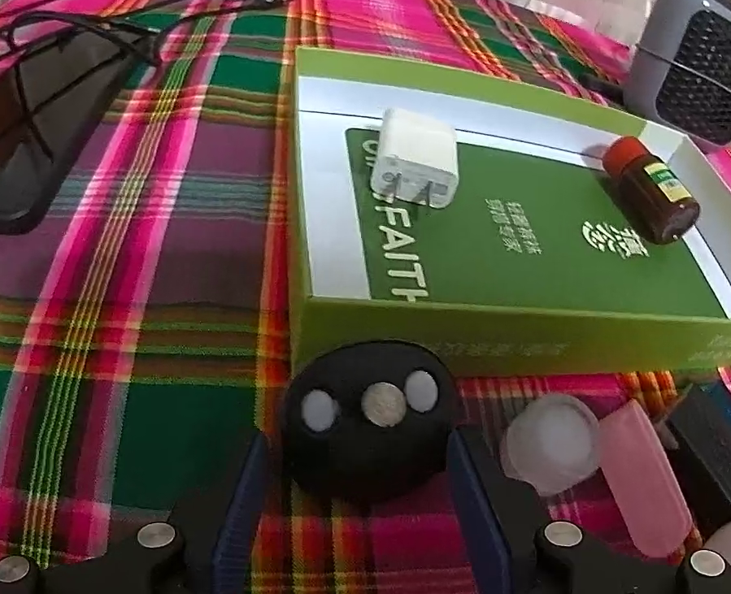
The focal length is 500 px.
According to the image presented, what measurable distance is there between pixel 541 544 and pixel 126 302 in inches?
5.21

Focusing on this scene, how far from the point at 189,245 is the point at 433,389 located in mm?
98

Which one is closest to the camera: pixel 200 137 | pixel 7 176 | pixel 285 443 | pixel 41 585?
pixel 41 585

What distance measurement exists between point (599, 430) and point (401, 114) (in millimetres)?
147

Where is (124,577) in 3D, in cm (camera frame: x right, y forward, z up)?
(-3.7, 6.3, -4.4)

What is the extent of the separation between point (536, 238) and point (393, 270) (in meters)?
0.071

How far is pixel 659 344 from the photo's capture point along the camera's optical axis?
0.152 meters

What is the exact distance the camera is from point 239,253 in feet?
0.540

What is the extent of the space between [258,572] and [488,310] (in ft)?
0.284

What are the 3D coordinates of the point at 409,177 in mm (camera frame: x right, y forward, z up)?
(17, 188, 46)

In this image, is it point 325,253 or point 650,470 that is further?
point 325,253

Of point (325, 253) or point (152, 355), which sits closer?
point (152, 355)

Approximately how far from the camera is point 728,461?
0.127 metres

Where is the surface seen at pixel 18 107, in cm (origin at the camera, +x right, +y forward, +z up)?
(-16.3, 18.3, 9.1)

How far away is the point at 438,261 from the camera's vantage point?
0.590 ft

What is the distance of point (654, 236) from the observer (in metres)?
0.221

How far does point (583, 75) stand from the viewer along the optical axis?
1.177 ft

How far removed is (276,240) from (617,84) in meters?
0.369

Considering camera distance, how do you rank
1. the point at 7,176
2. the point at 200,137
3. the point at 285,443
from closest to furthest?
the point at 285,443
the point at 7,176
the point at 200,137

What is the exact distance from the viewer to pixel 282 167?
19.9 centimetres

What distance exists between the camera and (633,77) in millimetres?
313

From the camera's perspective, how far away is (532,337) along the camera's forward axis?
0.137 m

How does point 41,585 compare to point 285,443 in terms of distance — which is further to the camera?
point 285,443
